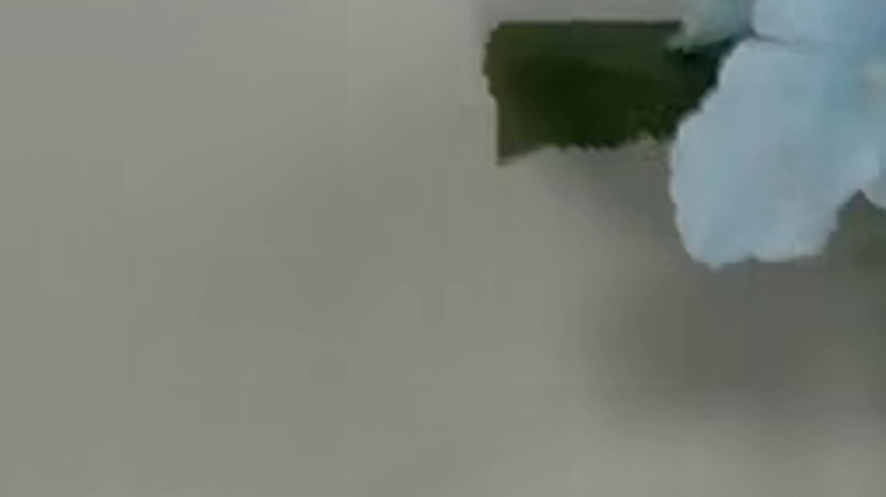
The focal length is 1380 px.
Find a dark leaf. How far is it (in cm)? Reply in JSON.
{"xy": [548, 85], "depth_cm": 26.9}
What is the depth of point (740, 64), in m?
0.212
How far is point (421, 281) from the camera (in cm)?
25.1
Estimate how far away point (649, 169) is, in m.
0.282
